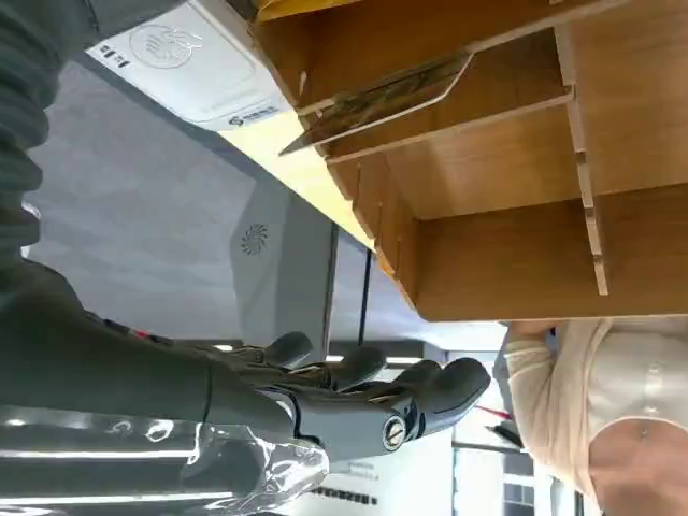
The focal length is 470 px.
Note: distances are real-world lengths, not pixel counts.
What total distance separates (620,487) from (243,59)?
0.90 metres

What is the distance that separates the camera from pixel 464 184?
0.25 meters

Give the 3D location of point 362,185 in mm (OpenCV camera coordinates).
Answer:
(9, -35, 224)

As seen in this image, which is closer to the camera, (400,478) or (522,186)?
(522,186)

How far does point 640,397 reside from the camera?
805 mm

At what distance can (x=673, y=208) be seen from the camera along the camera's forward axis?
0.21 metres

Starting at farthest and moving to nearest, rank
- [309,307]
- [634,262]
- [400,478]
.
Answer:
[400,478] → [309,307] → [634,262]

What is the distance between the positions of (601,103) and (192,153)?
188.5 centimetres

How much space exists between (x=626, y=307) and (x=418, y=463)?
4986 mm

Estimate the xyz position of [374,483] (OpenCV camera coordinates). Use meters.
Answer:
(0.315, 2.314, 4.733)

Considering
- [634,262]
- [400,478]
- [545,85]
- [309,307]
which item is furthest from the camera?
[400,478]

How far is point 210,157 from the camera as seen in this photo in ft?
6.31

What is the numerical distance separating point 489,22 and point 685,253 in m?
0.14

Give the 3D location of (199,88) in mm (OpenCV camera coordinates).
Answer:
(-80, -94, 260)

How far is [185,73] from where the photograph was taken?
0.25 meters

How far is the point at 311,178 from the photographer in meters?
0.41

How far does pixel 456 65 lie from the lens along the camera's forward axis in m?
0.14

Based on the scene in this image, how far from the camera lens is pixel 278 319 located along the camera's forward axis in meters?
1.18

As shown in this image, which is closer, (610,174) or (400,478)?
(610,174)

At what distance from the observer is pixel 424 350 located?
5.07m

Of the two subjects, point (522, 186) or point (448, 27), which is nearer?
point (448, 27)

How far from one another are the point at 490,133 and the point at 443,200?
0.171ft

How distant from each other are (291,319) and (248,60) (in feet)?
3.34
